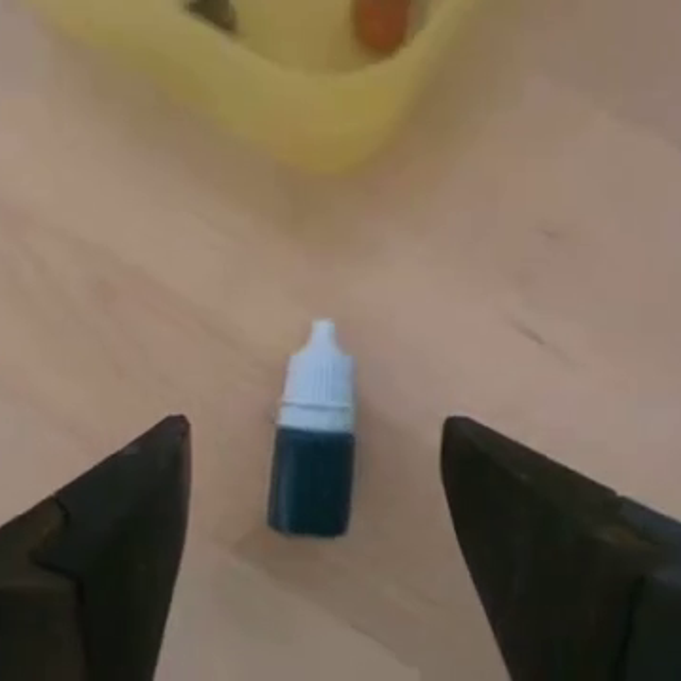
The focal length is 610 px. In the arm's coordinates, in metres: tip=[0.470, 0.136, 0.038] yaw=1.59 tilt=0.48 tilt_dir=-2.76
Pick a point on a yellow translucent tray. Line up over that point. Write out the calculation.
Yellow translucent tray: at (313, 86)
Spot straight below the gripper: (343, 430)
Gap right in the image ≈ -0.007 m
Gap up in the image ≈ 0.087 m
Image right, in the arm's axes = (cos(yaw), sin(yaw)) = (cos(1.59), sin(1.59)) = (-0.019, 1.000)
Image up, in the arm's axes = (-sin(yaw), cos(yaw)) = (-1.000, -0.019)
Move = gap right × image right + gap up × image up = -0.007 × (-0.019, 1.000) + 0.087 × (-1.000, -0.019) = (-0.087, -0.009) m
Target = tip + move = (0.470, 0.136) + (-0.087, -0.009) = (0.383, 0.127) m
Length of the move = √((-0.087)² + (-0.009)²) = 0.087 m
Already lined up (within 0.02 m)? 0.087 ≥ 0.02, so no
